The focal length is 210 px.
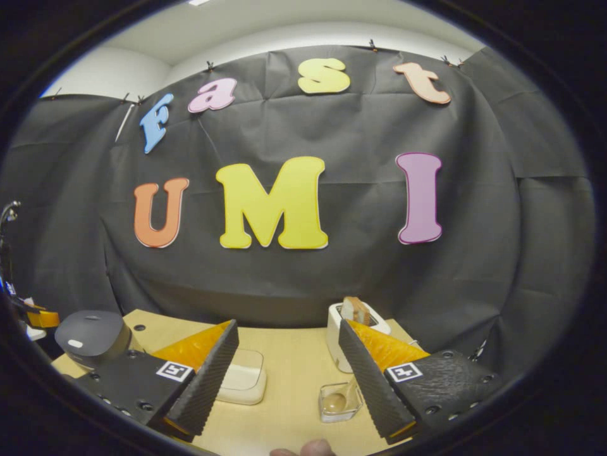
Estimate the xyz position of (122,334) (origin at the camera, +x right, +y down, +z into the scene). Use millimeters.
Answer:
(-422, 271, 279)

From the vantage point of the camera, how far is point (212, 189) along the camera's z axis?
65.8 centimetres

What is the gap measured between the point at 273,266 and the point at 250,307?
0.200m

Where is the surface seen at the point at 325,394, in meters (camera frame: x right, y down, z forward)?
(0.065, 0.431, 0.331)

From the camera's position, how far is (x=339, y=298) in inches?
24.40

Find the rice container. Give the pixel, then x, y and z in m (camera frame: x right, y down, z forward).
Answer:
(244, 377), at (-0.139, 0.416, 0.370)

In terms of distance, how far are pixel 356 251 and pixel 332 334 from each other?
0.917 ft

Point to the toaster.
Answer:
(335,328)

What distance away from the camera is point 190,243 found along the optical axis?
0.671 metres

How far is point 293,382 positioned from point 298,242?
1.489ft

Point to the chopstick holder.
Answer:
(339, 401)

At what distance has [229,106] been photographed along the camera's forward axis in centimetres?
65.8

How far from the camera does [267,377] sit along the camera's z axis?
0.406 m

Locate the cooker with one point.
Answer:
(90, 330)

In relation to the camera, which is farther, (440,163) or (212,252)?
(212,252)

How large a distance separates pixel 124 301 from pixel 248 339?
32.42 inches

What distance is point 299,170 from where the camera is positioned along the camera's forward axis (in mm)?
608

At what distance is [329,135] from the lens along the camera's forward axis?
615 mm

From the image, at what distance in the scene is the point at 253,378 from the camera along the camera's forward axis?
1.216 ft

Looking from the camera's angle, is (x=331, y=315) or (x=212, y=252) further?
(x=212, y=252)
